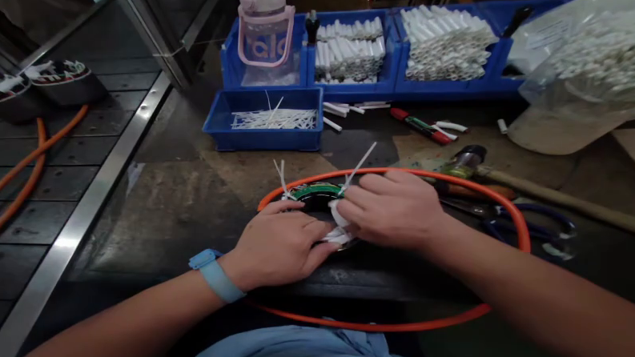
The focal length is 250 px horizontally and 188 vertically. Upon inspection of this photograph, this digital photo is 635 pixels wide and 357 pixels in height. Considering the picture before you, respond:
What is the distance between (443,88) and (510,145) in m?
0.175

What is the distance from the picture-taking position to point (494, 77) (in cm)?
50.8

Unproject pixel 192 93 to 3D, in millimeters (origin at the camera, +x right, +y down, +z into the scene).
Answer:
(-289, -253, 583)

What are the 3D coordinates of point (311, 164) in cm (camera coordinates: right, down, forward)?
(-1.3, -3.0, 44.4)

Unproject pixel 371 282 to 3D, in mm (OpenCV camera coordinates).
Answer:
(68, 178, 311)

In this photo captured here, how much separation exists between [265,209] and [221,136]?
24.3 cm

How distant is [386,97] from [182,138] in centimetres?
40.5

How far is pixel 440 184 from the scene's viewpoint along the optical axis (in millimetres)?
396

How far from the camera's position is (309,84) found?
19.68 inches

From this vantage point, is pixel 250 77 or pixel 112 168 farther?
pixel 250 77

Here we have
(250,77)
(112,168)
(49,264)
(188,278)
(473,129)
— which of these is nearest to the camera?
(188,278)

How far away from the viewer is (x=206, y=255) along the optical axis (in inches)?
8.79

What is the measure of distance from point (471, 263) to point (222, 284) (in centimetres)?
21.6

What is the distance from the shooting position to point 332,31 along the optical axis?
22.35 inches

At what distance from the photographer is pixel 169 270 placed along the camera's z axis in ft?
1.015

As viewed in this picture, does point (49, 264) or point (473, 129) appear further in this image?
point (473, 129)

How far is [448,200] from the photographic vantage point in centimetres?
39.3

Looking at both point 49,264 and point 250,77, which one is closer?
point 49,264

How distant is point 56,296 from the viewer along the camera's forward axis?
0.892 ft

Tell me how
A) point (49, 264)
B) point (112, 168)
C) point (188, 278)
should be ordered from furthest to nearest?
point (112, 168) > point (49, 264) > point (188, 278)

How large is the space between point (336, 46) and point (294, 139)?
0.260 metres

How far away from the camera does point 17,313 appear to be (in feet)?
0.840

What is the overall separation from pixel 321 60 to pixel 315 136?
210 millimetres
